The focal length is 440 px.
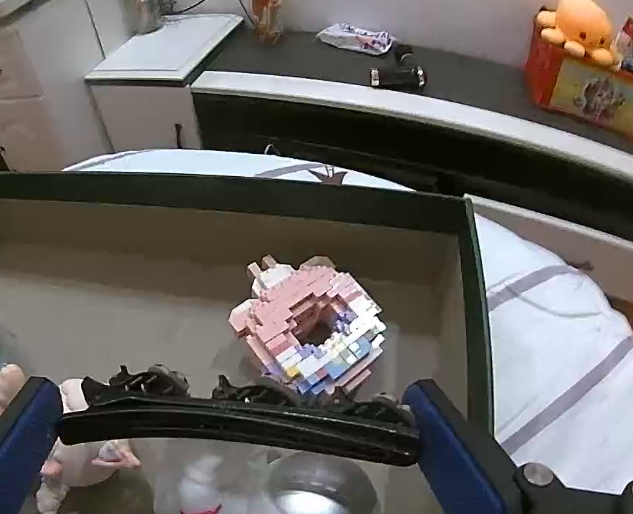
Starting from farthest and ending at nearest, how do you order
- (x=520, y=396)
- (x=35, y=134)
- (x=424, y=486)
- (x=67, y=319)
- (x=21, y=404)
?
1. (x=35, y=134)
2. (x=67, y=319)
3. (x=520, y=396)
4. (x=424, y=486)
5. (x=21, y=404)

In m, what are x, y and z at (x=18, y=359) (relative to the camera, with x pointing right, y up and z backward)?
(-0.139, -0.049, -0.170)

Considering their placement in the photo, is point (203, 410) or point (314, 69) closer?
point (203, 410)

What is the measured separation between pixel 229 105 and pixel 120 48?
41.3 cm

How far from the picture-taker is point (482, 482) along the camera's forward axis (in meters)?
0.074

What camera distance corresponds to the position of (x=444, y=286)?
7.14 inches

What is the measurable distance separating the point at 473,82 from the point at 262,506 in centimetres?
104.0

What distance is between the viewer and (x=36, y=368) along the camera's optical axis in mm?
168

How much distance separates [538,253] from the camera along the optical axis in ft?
0.727

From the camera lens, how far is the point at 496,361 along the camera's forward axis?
17.8 centimetres

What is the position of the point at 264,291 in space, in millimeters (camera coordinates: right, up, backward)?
(-20, -13, -171)

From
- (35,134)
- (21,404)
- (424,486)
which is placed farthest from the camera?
(35,134)

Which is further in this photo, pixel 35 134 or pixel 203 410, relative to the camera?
pixel 35 134

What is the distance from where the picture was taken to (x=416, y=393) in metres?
0.107

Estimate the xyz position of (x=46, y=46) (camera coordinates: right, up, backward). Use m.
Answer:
(-0.590, 0.494, -0.788)

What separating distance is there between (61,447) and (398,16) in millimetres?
1184

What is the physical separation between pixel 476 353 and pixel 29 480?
128mm

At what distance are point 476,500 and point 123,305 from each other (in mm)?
173

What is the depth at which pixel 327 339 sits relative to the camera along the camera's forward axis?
0.159 metres

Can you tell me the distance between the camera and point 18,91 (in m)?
0.812

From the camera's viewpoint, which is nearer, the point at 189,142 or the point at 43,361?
the point at 43,361

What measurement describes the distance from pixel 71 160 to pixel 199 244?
99.7 centimetres

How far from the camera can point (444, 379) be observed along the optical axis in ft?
0.536
